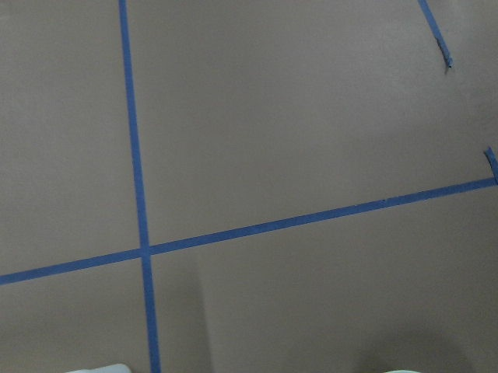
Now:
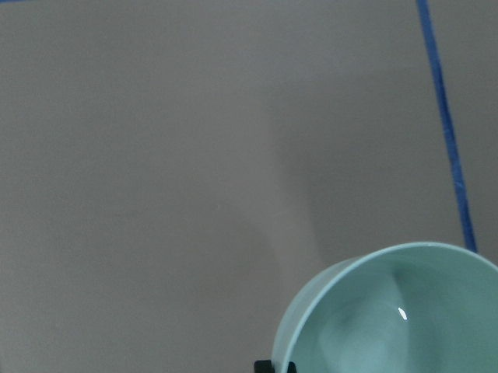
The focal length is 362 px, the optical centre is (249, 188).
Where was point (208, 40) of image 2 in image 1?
[352, 256]
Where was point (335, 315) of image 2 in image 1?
out of view
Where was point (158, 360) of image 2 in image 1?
out of view
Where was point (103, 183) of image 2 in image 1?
[295, 353]
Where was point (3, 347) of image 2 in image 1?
out of view
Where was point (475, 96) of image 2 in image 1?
out of view
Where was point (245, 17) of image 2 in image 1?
[374, 239]
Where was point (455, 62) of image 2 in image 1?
out of view
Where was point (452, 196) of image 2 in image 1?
out of view
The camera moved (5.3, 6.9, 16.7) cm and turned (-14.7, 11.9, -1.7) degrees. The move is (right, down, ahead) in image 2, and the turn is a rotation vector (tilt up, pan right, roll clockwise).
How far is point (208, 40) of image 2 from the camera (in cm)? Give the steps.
Match in image 1: (352, 256)
Lens distortion: small
Without the rotation = (352, 256) rotated by (14.7, -11.9, 1.7) degrees = (272, 163)
Shift in y = 163 - 40 = 123 px
Pixels from centre = 163 - 188 = -25 px
Depth = (focal length * move down - pixels from centre * move ahead) / shift = (362 * 6.9 - (-25) * 16.7) / 123 = (2497.8 - (-417.5)) / 123 = 2915.3 / 123 = 23.7 cm
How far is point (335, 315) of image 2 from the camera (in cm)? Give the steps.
Match in image 1: out of view, so can't triangulate
Depth by eye: about 21.2 cm
